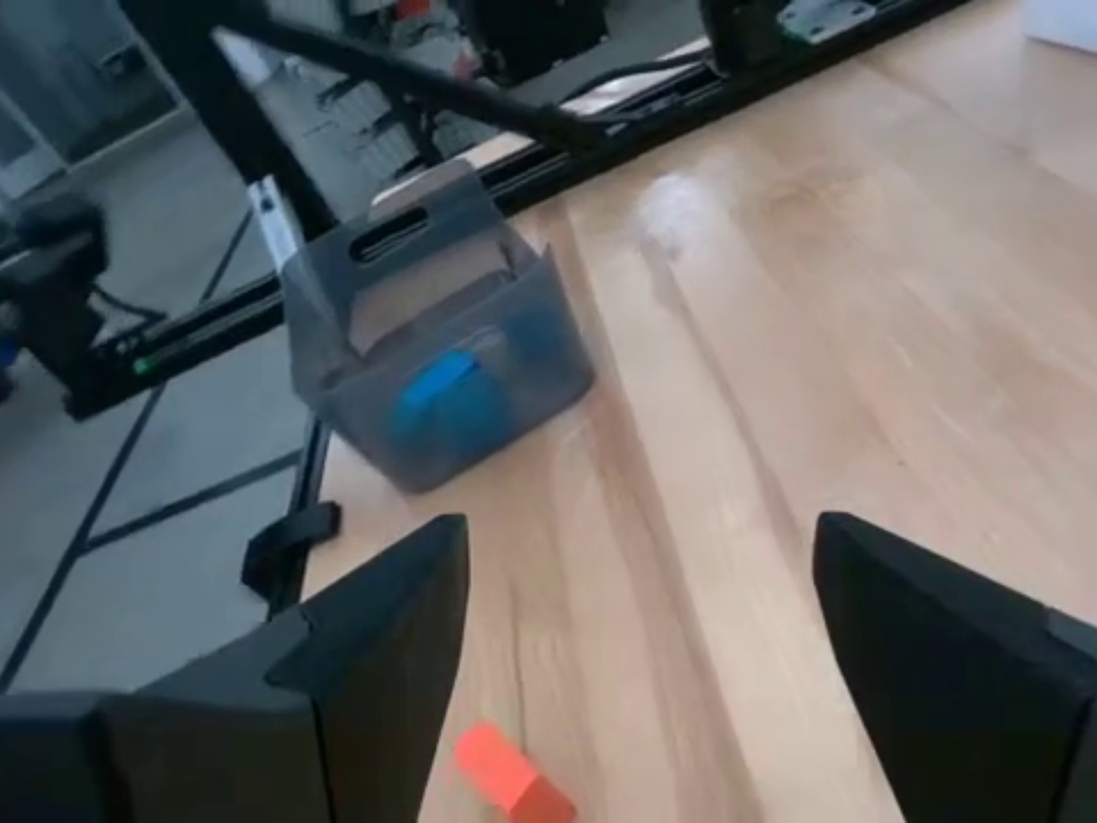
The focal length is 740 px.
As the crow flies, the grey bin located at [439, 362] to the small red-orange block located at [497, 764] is 17 centimeters.
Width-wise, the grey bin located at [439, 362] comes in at 13 centimeters.
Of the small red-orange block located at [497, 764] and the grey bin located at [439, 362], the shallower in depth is the small red-orange block.
